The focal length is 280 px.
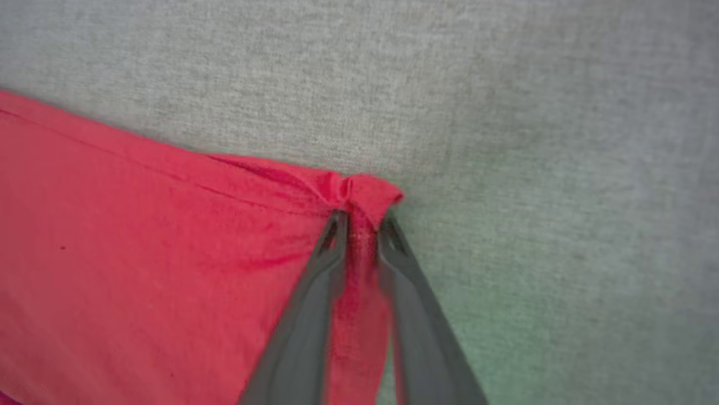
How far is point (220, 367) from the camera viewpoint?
0.364ft

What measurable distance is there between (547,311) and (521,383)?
30 millimetres

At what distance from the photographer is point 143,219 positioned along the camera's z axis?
10.8 centimetres

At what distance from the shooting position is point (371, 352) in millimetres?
100

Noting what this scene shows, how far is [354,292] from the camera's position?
0.307 feet

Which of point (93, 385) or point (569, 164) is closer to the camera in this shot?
point (569, 164)

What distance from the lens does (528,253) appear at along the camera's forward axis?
0.090 meters

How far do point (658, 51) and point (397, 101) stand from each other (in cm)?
7.8

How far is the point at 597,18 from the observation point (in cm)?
7.8

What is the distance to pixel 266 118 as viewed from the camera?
3.79 inches

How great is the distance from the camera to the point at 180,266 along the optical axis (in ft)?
0.355

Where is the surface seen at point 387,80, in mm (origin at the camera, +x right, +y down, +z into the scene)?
(9, -40, 89)

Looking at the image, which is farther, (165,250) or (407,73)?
(165,250)

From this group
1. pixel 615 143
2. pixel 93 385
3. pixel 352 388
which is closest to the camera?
pixel 615 143

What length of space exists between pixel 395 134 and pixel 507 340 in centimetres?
8.2

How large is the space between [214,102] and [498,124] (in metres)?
0.098

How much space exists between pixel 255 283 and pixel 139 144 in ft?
0.230

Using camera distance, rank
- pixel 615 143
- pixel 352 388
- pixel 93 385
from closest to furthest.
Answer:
pixel 615 143
pixel 352 388
pixel 93 385

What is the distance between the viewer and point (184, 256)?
0.351 feet

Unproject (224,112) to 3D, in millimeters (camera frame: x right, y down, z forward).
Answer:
(-49, -33, 98)

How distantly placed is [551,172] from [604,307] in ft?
0.164

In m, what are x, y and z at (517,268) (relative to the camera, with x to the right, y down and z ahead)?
(0.053, 0.022, 0.091)

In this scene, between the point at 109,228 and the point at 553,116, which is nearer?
the point at 553,116
